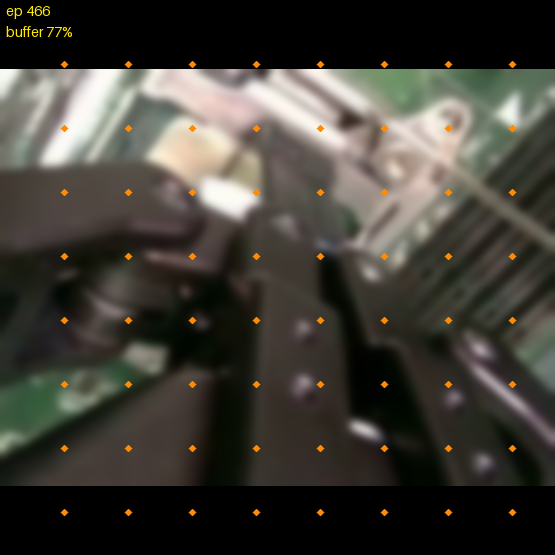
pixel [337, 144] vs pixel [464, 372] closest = pixel [464, 372]
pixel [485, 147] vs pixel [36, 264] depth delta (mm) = 73
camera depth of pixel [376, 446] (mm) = 98
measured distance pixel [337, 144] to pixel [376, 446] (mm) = 74
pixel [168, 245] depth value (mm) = 111
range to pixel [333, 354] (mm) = 97
